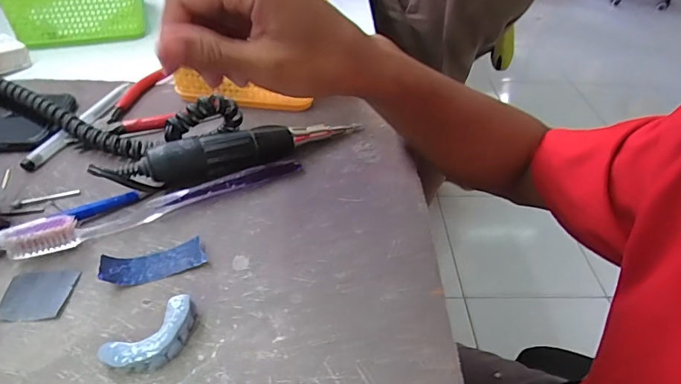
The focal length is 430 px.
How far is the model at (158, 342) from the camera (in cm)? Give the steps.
Edge pixels: (103, 364), (194, 302)
True size across the line of sight ≈ 5.6 cm
Size in pixels = √((194 - 103)² + (364 - 302)²) = 110 px
Depth = focal length · true size / size in pixels = 430 · 5.6 / 110 = 21.9 cm
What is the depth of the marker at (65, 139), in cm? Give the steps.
Edge pixels: (22, 168), (128, 88)
True size across the line of sight ≈ 11.0 cm
Size in pixels = √((128 - 22)² + (168 - 88)²) = 133 px
Depth = focal length · true size / size in pixels = 430 · 11.0 / 133 = 35.6 cm
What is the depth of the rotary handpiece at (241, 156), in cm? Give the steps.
Edge pixels: (147, 170), (360, 124)
True size across the line of sight ≈ 16.6 cm
Size in pixels = √((360 - 147)² + (170 - 124)²) = 218 px
Depth = focal length · true size / size in pixels = 430 · 16.6 / 218 = 32.7 cm
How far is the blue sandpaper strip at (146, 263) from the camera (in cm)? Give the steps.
Edge pixels: (97, 275), (206, 254)
True size across the line of sight ≈ 6.7 cm
Size in pixels = √((206 - 97)² + (275 - 254)²) = 111 px
Depth = focal length · true size / size in pixels = 430 · 6.7 / 111 = 26.0 cm
